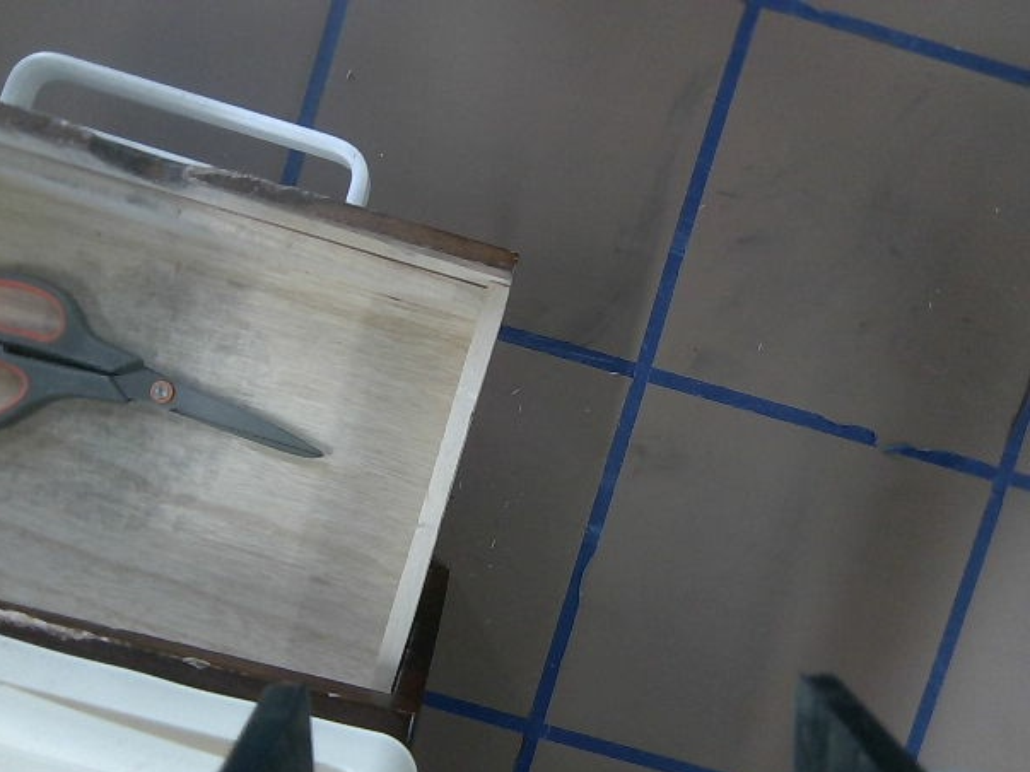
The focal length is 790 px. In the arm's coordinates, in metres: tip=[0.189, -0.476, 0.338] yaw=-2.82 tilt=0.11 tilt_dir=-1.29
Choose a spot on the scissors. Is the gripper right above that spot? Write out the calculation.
Scissors: pixel (41, 354)
Where the gripper would land: (509, 506)
Offset right in the picture ≈ -0.222 m
Offset up in the picture ≈ 0.092 m
Picture right, in the arm's axes = (cos(yaw), sin(yaw)) = (cos(-2.82), sin(-2.82)) = (-0.949, -0.316)
Picture up, in the arm's axes = (-sin(yaw), cos(yaw)) = (0.316, -0.949)
Move = offset right × picture right + offset up × picture up = -0.222 × (-0.949, -0.316) + 0.092 × (0.316, -0.949) = (0.240, -0.017) m
New position = tip + move = (0.189, -0.476) + (0.240, -0.017) = (0.429, -0.493) m
Distance to move = √(0.240² + (-0.017)²) = 0.241 m
Lined up (within 0.02 m)? 0.241 ≥ 0.02, so no
